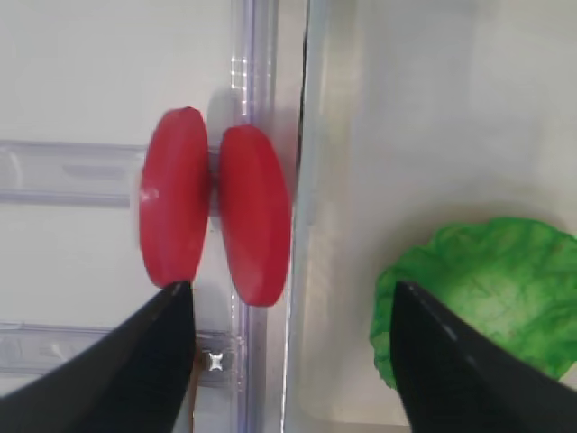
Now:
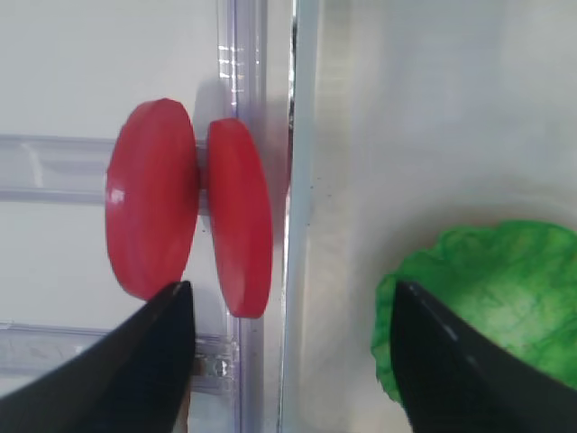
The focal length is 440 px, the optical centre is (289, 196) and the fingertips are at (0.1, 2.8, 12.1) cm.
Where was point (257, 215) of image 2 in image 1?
[279, 210]
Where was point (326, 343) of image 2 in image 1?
[327, 336]
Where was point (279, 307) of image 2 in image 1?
[285, 303]
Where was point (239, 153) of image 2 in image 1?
[260, 156]
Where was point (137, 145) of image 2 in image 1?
[167, 148]
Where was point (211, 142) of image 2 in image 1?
[226, 147]
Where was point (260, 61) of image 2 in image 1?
[270, 74]
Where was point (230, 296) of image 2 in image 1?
[244, 289]
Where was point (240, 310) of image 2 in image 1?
[256, 301]
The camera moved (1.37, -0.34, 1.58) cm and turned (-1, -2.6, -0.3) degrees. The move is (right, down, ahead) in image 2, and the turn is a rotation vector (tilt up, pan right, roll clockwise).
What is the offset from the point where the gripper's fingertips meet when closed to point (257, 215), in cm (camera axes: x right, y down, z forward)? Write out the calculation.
Same point in image 1: (279, 210)
Lens distortion: small
With the camera's turn undone = (279, 210) rotated by (1, 2.6, 0.3) degrees = (299, 202)
Parallax in x = 299 - 257 = 42 px
Pixels from centre = 299 - 289 = 10 px
Depth = (focal length * move right - pixels from centre * move ahead) / parallax = (440 * 1.37 - 10 * 1.58) / 42 = (602.8 - 15.8) / 42 = 587 / 42 = 14.0 cm
Right of the camera = (x - centre x) * depth / focal length = (257 - 289) * 14.0 / 440 = -1.0 cm
Down from the camera = (y - centre y) * depth / focal length = (215 - 196) * 14.0 / 440 = 0.6 cm
Offset = (right, down, depth) - fingertips = (-1.0, 0.6, 14.0) - (0.1, 2.8, 12.1) = (-1.1, -2.2, 1.9) cm
Is that point where the fingertips would close? no
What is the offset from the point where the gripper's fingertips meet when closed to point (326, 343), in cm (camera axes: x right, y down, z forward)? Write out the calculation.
Same point in image 1: (327, 336)
Lens distortion: small
With the camera's turn undone = (327, 336) rotated by (1, 2.6, 0.3) degrees = (346, 329)
Parallax in x = 346 - 326 = 20 px
Pixels from centre = 346 - 289 = 57 px
Depth = (focal length * move right - pixels from centre * move ahead) / parallax = (440 * 1.37 - 57 * 1.58) / 20 = (602.8 - 90.06) / 20 = 512.74 / 20 = 25.6 cm
Right of the camera = (x - centre x) * depth / focal length = (326 - 289) * 25.6 / 440 = 2.2 cm
Down from the camera = (y - centre y) * depth / focal length = (343 - 196) * 25.6 / 440 = 8.6 cm
Offset = (right, down, depth) - fingertips = (2.2, 8.6, 25.6) - (0.1, 2.8, 12.1) = (2.1, 5.8, 13.5) cm
Is that point where the fingertips would close? no
